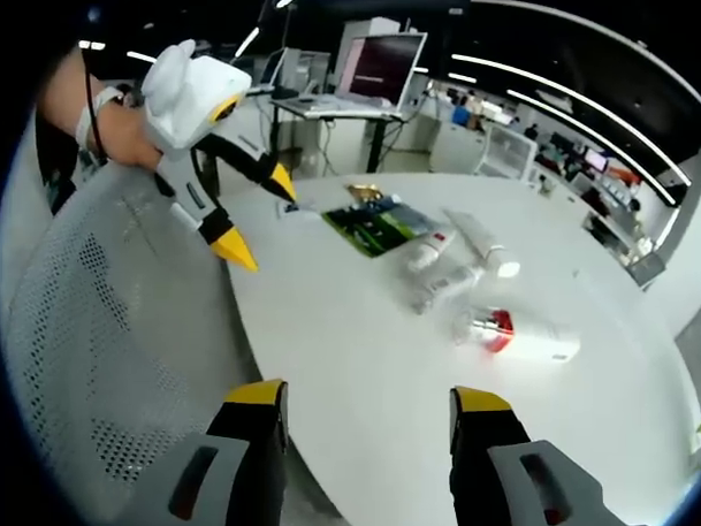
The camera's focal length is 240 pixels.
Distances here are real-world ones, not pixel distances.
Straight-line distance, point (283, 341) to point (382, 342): 3.4 inches.
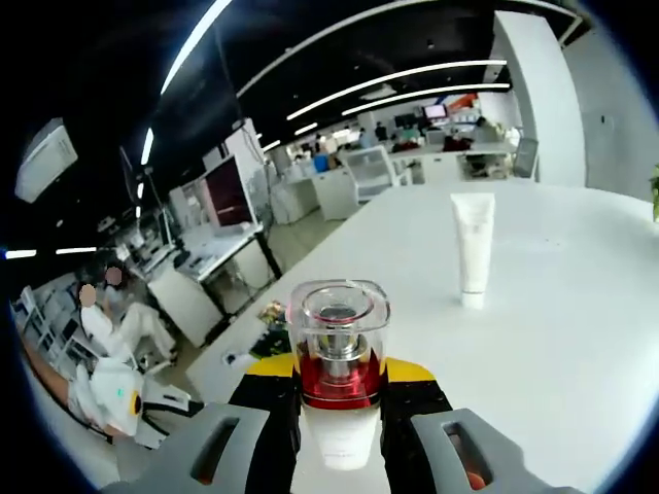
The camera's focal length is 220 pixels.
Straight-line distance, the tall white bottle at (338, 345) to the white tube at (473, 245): 10.1 inches.
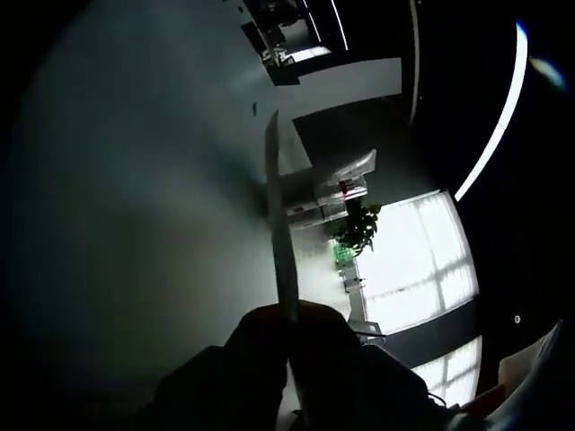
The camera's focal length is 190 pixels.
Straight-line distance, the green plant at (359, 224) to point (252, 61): 38.5 inches.
